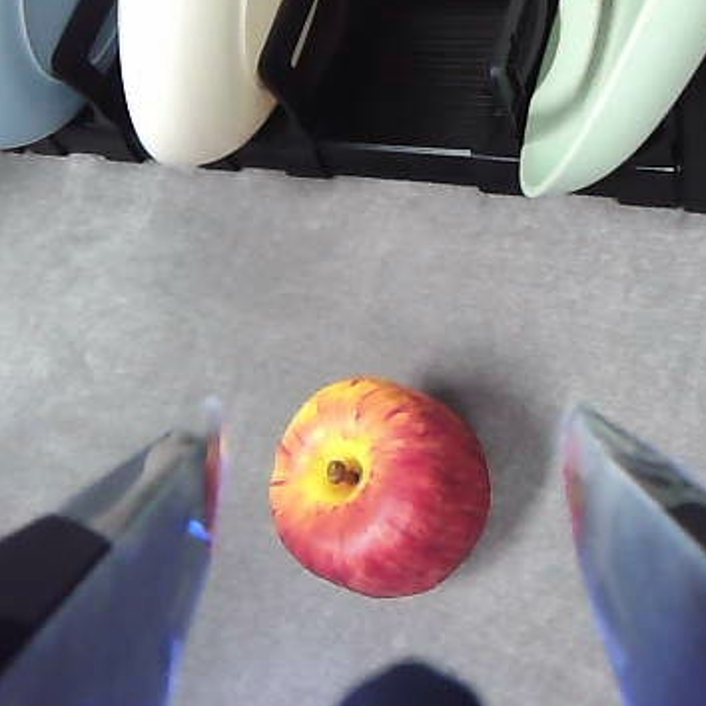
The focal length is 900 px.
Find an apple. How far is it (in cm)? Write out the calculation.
Position in the image: (381, 485)
Edge pixels: (277, 444), (481, 532)
Size in pixels = √((481 − 277)² + (532 − 444)²) = 222 px
True size ≈ 7.3 cm
Depth = focal length × true size / size in pixels = 900 × 7.3 / 222 = 29.6 cm
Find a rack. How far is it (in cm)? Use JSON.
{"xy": [421, 62], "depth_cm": 42.3}
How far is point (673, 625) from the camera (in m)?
0.095
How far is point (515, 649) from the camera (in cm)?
30.5
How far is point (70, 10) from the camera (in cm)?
40.1
